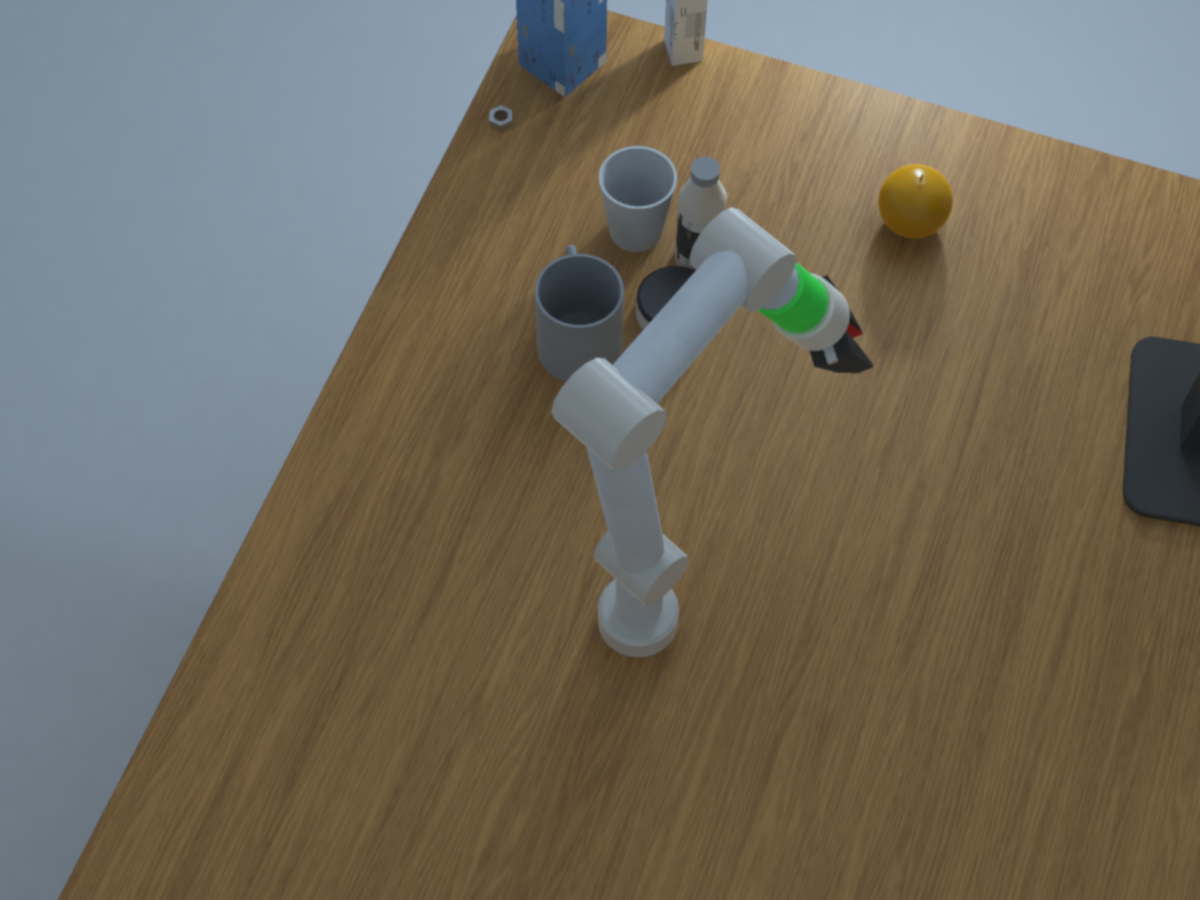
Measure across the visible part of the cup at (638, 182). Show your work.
Actual span ≈ 11.5 cm
Edge pixels: (638, 146), (638, 251)
Apparent span = 251 − 146 = 105 px
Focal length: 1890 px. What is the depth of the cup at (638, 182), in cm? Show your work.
Distance from the camera = focal length × actual span ÷ apparent span = 1890 × 11.5 ÷ 105 = 207.0 cm
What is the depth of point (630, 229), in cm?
205.0
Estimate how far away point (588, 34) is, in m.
2.15
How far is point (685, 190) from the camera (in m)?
1.98
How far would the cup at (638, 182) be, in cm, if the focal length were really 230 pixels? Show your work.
Distance from the camera = focal length × actual span ÷ apparent span = 230 × 11.5 ÷ 105 = 25.2 cm
